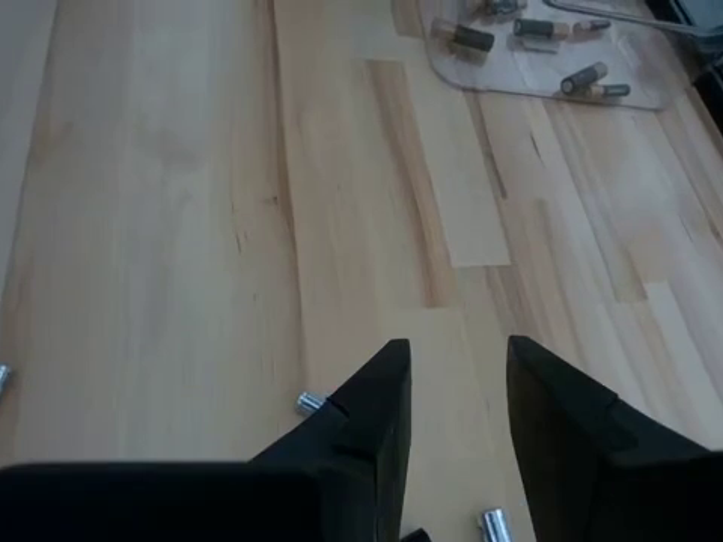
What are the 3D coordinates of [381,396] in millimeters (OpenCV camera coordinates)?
(3, 20, 76)

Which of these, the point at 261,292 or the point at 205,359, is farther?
the point at 261,292

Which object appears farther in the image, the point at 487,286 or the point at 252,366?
the point at 487,286

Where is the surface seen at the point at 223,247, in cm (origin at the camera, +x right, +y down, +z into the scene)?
(-7.5, -1.3, 27.5)

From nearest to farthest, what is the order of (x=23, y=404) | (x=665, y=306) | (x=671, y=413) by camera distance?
(x=23, y=404)
(x=671, y=413)
(x=665, y=306)

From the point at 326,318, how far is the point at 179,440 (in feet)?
0.296

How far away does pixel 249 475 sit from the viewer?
0.119ft

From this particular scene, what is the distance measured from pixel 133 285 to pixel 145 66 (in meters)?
0.153

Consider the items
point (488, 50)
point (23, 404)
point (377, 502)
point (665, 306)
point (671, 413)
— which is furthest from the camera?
point (488, 50)

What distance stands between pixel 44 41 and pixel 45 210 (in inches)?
4.88

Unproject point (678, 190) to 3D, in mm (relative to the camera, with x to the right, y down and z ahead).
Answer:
(252, -64, 369)

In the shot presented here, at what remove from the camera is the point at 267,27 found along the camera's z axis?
36.0cm

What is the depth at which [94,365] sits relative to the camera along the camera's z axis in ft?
0.777

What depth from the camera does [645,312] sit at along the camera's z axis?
12.18 inches

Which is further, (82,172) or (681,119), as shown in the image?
(681,119)

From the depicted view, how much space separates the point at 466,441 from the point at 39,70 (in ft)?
1.068

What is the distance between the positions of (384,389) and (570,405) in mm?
28

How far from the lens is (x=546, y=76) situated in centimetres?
39.2

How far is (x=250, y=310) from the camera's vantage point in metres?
0.262

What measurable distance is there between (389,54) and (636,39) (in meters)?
0.243

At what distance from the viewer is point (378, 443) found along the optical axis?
63mm

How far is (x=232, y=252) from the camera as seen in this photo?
0.904 ft

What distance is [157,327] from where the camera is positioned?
0.819ft
